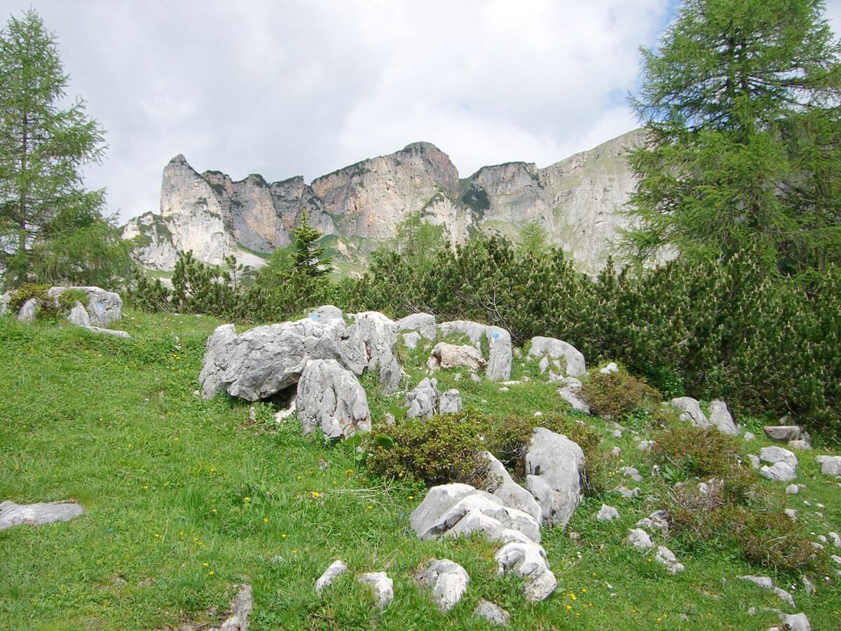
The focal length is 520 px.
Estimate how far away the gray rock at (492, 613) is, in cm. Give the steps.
Edge pixels: (476, 605), (509, 622)
Physical size ≈ 35.8 cm
Size in pixels = √((509 - 476)² + (622 - 605)²) = 37 px
Depth = focal length · physical size / size in pixels = 520 · 35.8 / 37 = 503.1 cm
